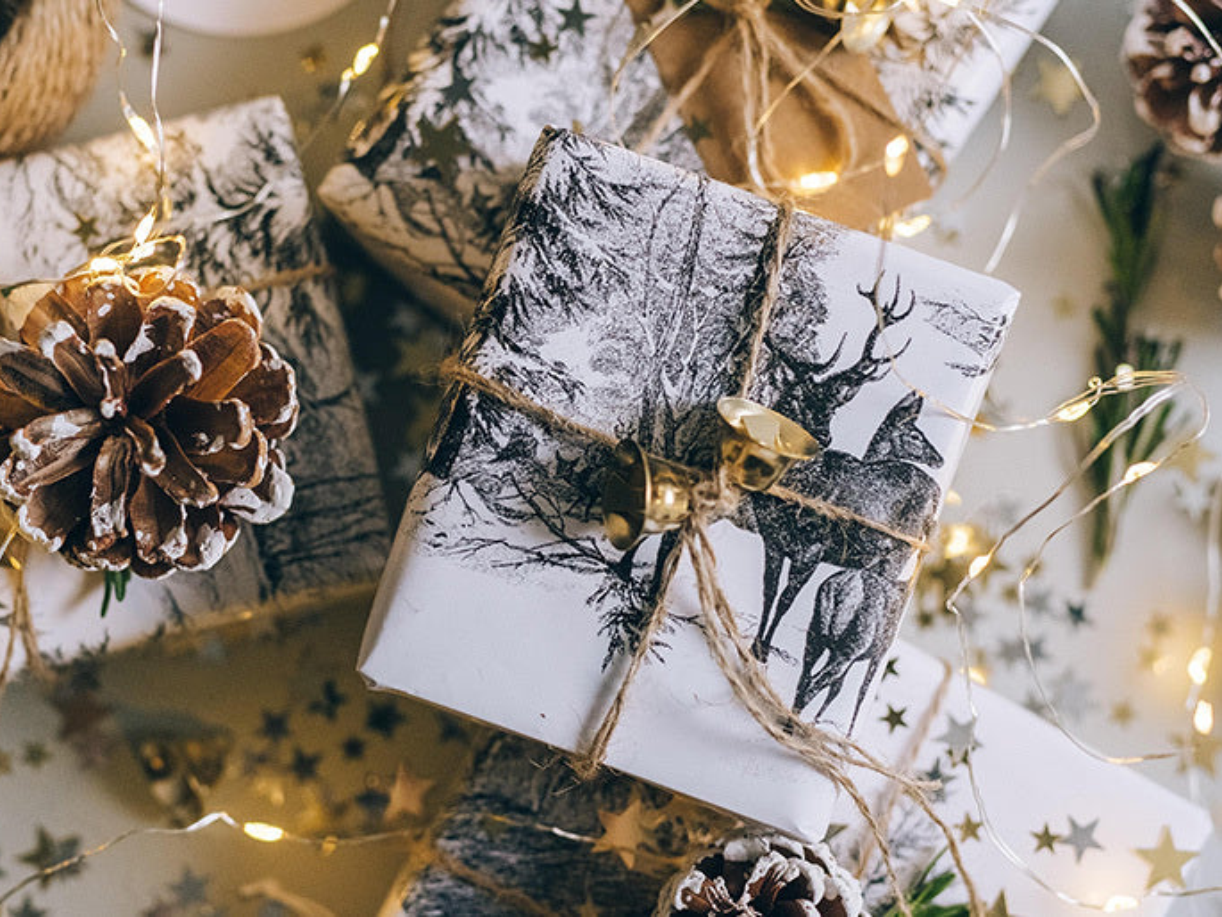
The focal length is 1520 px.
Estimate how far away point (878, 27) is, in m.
0.307
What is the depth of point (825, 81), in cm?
31.9
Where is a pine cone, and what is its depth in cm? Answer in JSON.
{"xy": [136, 423], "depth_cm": 27.6}
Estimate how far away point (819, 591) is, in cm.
28.4
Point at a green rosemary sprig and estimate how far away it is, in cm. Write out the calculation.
Location: (1121, 341)
Edges: (1094, 577), (1137, 157)
Span in pixels = √((1137 - 1094)² + (577 - 157)²) = 422 px
Actual span ≈ 10.3 cm
Depth = focal length × actual span / span in pixels = 1520 × 10.3 / 422 = 37.1 cm
